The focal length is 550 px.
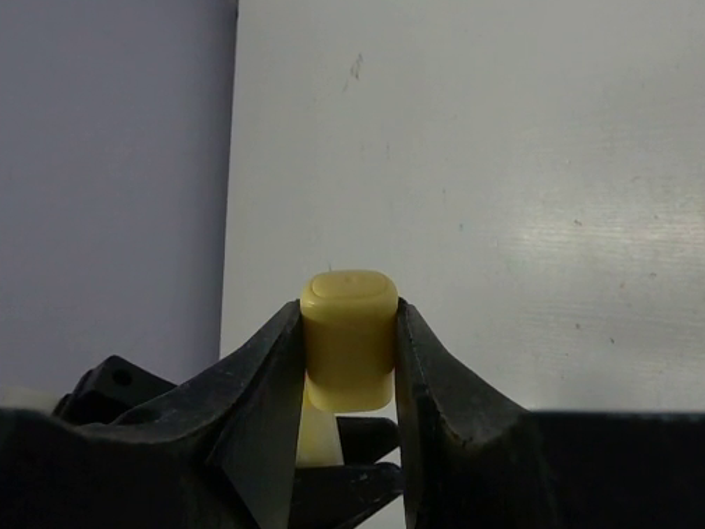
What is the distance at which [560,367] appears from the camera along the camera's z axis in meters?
0.403

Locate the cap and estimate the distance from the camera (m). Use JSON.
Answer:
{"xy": [349, 337], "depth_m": 0.135}

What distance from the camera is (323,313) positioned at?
132 millimetres

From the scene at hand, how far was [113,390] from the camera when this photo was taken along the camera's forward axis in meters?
0.209

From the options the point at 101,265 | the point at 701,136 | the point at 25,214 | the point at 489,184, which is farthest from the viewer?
the point at 101,265

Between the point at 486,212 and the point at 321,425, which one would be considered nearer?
the point at 321,425

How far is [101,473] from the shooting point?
0.144ft

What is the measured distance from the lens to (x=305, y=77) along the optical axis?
636 millimetres

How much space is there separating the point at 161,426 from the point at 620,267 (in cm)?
36.8

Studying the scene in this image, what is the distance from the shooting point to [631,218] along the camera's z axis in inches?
14.47

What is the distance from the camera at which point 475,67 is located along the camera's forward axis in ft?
1.520

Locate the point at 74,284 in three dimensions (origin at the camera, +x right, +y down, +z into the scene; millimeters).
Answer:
(-336, 23, 672)

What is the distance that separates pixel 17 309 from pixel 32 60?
287 millimetres

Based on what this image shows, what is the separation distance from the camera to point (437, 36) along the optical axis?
494mm

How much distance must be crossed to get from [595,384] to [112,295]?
1.885 ft

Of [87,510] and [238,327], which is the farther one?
[238,327]

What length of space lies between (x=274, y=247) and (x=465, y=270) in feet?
0.922

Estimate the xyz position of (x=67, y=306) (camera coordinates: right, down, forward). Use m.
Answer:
(-0.342, 0.050, 0.668)
